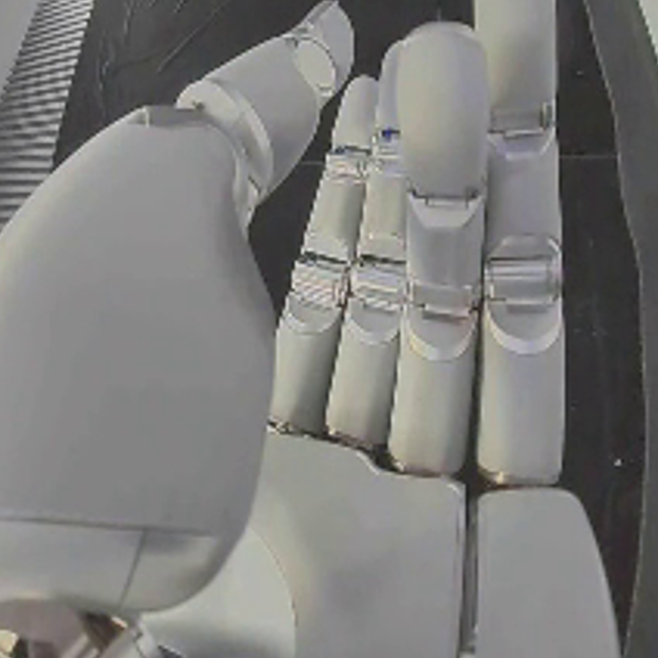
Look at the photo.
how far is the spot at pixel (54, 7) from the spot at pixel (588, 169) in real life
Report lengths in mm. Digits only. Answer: 1727
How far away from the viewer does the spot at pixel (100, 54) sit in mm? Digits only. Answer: 978
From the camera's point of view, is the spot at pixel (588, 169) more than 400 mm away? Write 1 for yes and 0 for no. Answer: 1
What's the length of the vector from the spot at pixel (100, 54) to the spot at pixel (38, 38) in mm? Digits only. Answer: 469
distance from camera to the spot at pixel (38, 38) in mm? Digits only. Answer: 1123
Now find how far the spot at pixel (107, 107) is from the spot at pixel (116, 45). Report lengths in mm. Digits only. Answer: 183
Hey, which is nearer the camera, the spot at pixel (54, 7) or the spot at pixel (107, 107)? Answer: spot at pixel (107, 107)
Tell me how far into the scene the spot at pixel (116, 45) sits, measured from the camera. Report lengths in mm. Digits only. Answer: 963
